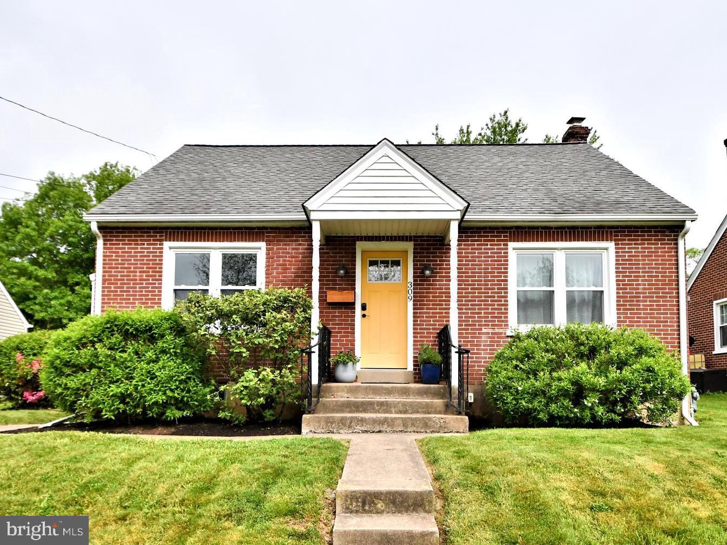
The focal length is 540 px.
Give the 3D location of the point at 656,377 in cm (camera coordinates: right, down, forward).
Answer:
(407, 146, 754)

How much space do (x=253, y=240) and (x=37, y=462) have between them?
198 inches

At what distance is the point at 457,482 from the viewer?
5113 mm

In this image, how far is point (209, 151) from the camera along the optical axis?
41.5ft

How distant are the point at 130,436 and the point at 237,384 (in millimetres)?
1569

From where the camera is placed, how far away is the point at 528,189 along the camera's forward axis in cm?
1033

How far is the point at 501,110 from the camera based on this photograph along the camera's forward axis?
28984 mm

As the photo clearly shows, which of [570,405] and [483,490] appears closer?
[483,490]

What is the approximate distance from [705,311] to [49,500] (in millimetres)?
18577

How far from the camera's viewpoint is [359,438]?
7008 millimetres

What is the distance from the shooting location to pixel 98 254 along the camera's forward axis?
32.0 ft

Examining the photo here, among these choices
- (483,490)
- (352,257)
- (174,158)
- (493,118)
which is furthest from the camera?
(493,118)

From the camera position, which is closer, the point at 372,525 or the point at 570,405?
the point at 372,525

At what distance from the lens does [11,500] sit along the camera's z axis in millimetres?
4781

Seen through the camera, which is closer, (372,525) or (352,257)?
(372,525)

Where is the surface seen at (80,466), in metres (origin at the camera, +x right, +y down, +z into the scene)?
(-2.85, 1.95, 5.46)

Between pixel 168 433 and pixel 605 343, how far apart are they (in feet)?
21.0

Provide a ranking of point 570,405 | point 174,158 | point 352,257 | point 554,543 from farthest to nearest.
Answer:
1. point 174,158
2. point 352,257
3. point 570,405
4. point 554,543

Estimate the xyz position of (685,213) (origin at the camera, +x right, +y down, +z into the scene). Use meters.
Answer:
(5.45, -0.99, 9.22)

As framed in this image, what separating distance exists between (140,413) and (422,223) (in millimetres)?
5262

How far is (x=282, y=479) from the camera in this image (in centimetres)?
503

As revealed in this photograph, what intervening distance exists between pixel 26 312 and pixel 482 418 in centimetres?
3458

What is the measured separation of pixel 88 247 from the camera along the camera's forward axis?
3559cm
